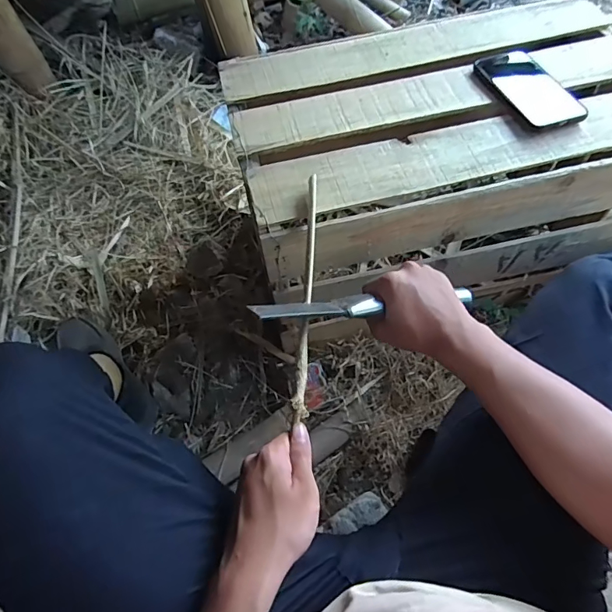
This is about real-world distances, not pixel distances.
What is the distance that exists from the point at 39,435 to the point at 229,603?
0.583ft

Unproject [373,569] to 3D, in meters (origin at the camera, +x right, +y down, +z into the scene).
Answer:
(0.060, 0.236, 0.393)

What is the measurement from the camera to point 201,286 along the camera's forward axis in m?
0.899

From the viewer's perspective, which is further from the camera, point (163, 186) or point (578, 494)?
point (163, 186)

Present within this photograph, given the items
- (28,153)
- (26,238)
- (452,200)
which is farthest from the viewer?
(28,153)

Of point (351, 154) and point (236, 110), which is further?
point (236, 110)

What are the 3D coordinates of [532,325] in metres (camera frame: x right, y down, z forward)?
(0.240, 0.020, 0.465)

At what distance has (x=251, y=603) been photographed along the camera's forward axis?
30.5 centimetres

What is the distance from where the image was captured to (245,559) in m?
0.325

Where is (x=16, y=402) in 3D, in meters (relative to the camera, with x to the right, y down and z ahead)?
(-0.208, 0.069, 0.316)

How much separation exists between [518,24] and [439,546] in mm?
736

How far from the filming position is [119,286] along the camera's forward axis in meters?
0.893

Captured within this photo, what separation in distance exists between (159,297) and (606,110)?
784mm

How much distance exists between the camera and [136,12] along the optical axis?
4.413ft

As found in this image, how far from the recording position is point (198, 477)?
0.388m

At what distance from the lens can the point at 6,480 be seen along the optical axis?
12.35 inches

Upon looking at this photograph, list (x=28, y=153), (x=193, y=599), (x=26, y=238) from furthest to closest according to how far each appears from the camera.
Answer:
(x=28, y=153)
(x=26, y=238)
(x=193, y=599)

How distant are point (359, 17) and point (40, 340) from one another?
114.2 centimetres

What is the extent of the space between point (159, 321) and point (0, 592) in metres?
0.592

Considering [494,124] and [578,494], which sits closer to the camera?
[578,494]

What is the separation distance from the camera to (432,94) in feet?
1.984

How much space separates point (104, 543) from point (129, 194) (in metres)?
0.858

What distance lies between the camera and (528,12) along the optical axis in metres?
0.682
